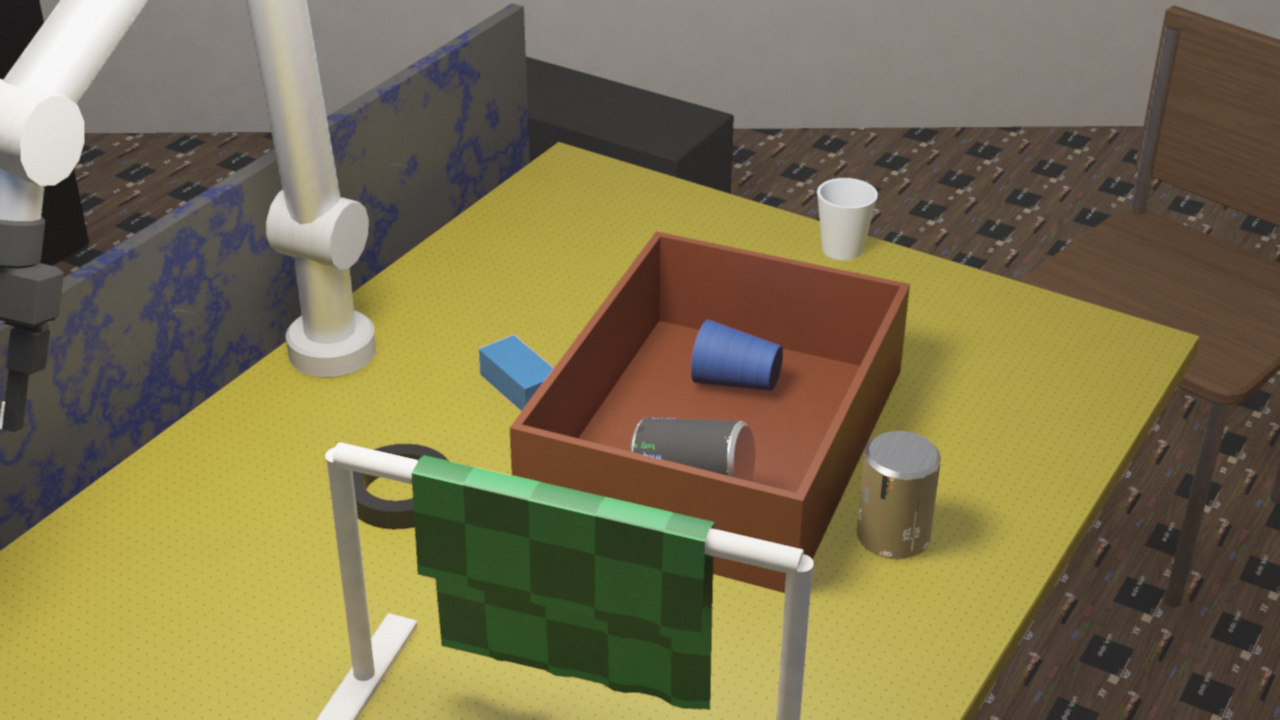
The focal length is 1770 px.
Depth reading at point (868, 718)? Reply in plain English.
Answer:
I'd estimate 1.58 metres.
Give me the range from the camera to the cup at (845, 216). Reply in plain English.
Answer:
I'd say 2.16 metres.
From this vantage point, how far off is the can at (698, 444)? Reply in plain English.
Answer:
It's about 1.73 metres away.
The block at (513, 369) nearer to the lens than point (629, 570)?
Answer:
Nope
